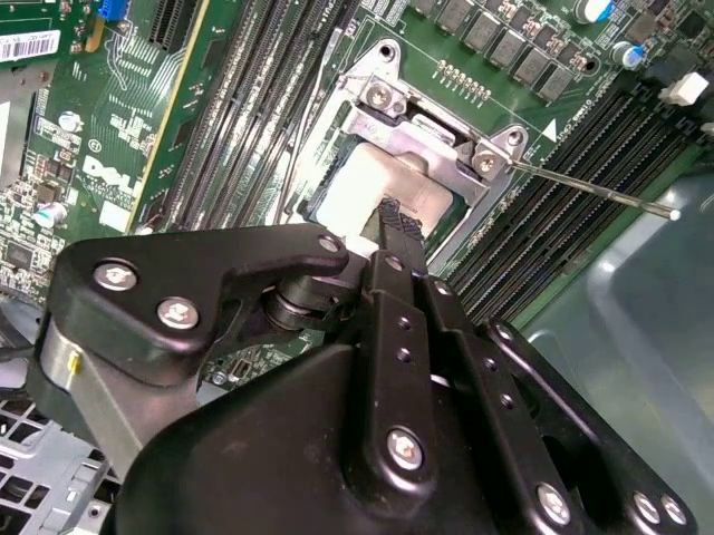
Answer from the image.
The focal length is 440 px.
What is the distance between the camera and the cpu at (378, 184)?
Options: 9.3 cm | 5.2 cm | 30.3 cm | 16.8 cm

16.8 cm

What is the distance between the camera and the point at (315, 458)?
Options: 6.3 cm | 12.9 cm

6.3 cm

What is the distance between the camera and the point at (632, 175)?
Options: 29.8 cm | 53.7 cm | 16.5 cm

16.5 cm

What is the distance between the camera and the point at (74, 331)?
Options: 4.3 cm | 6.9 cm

6.9 cm

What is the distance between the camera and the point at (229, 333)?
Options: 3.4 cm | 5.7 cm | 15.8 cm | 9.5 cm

9.5 cm

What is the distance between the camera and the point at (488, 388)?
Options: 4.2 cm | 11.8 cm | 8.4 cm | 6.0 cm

8.4 cm

